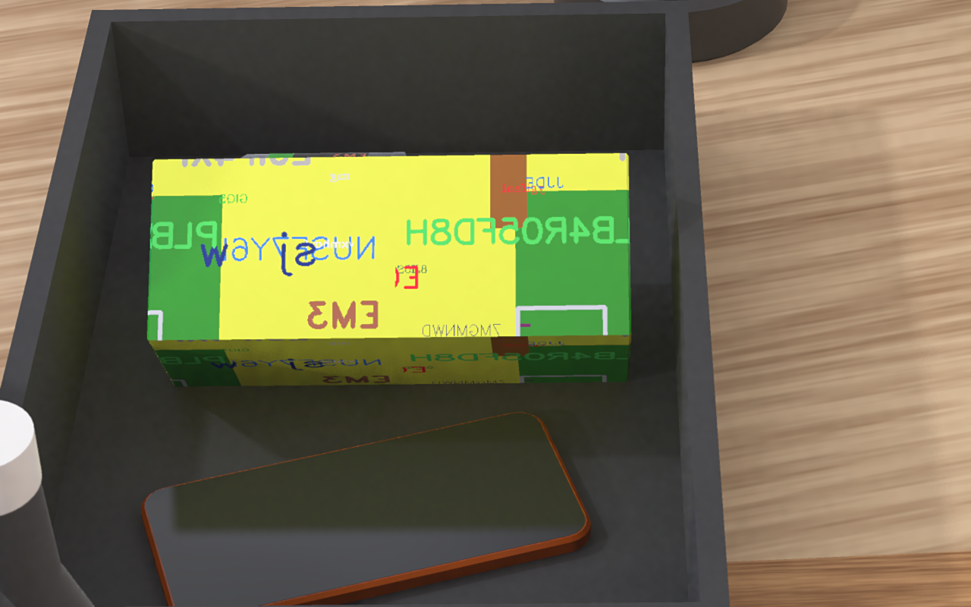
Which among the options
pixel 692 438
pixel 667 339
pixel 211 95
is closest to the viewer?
pixel 692 438

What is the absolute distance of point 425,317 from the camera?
1055mm

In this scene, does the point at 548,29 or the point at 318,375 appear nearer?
the point at 318,375

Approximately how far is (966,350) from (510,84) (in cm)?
23.7

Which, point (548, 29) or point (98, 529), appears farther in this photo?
point (548, 29)

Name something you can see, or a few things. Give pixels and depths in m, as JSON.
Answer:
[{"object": "box", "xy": [391, 270], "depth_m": 1.060}]

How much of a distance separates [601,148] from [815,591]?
28.9 cm

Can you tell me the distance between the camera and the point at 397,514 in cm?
104.9

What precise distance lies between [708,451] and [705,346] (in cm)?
5.8

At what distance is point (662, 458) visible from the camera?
108.1cm

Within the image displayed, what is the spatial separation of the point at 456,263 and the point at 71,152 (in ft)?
0.58

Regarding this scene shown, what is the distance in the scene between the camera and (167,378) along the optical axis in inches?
44.44

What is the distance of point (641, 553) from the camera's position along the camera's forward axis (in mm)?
1040

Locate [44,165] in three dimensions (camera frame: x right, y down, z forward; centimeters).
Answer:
(-19.9, -6.2, 125.5)

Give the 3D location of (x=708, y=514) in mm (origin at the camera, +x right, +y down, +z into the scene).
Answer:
(76, 72, 950)

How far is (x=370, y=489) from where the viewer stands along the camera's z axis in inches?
41.74

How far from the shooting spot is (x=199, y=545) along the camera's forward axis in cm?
103.9

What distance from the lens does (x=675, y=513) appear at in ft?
3.47
